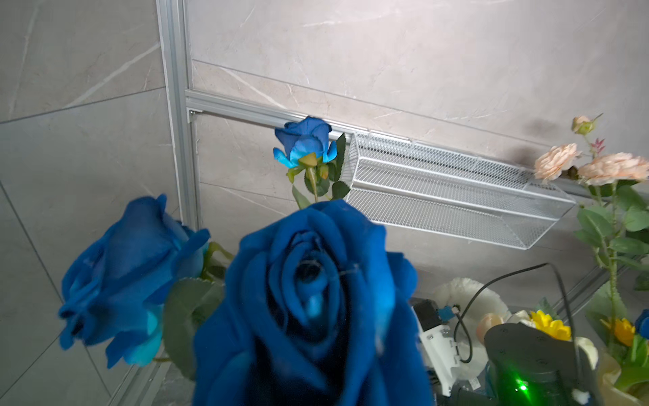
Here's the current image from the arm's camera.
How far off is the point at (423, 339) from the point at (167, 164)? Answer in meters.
Around 0.532 metres
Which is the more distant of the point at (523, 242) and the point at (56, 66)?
The point at (523, 242)
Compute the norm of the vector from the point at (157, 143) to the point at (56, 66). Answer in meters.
Around 0.187 metres
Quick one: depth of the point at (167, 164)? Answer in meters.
Around 0.469 metres
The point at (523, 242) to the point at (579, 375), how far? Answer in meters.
Around 0.420 metres
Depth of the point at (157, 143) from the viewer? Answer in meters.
Around 0.427 metres
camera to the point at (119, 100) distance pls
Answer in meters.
Around 0.332 metres
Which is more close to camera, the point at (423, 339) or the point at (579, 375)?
The point at (423, 339)
